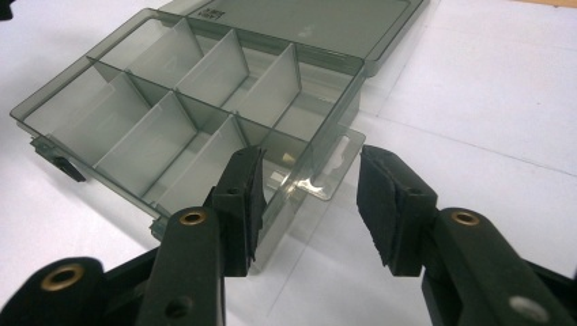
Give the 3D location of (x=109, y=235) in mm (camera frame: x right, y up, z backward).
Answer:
(-109, -45, -180)

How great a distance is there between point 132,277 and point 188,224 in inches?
0.64

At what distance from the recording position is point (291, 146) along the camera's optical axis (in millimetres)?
151

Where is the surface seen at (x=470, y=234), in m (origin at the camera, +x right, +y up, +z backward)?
(0.039, -0.016, -0.064)

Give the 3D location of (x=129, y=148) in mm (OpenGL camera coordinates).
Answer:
(-90, 8, -168)

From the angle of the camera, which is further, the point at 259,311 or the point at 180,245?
the point at 259,311

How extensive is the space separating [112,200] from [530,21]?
1.076 feet

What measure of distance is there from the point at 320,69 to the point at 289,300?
0.533ft

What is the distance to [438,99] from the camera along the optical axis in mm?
196

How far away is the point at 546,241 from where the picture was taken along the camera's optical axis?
14.1 cm

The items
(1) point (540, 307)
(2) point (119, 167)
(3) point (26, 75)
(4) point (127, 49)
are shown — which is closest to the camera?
(1) point (540, 307)

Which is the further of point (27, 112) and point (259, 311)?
point (27, 112)

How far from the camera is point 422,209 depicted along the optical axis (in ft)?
0.239

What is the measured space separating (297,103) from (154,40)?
14.6 centimetres

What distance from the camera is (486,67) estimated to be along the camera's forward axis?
0.672 ft

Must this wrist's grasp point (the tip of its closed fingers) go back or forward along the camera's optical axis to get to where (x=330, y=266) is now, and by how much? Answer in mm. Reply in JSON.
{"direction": "forward", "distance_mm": 38}

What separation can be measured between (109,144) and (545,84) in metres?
0.294

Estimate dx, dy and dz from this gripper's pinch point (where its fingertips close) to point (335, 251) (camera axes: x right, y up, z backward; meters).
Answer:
(0.016, -0.040, -0.041)

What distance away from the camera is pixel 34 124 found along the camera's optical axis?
19.4cm

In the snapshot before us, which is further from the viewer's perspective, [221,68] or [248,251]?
[221,68]

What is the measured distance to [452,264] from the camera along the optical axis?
2.38 inches

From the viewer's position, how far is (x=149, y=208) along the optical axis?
0.135 metres

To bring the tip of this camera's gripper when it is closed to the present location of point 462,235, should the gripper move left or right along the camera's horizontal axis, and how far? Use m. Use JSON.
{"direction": "right", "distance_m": 0.029}

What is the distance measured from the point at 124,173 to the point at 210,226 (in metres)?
0.130

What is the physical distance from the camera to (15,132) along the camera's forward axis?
24.8 centimetres

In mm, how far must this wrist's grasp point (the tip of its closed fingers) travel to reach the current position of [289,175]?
22

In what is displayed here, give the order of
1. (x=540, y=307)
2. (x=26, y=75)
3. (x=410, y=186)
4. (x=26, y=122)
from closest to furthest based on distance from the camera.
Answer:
(x=540, y=307)
(x=410, y=186)
(x=26, y=122)
(x=26, y=75)
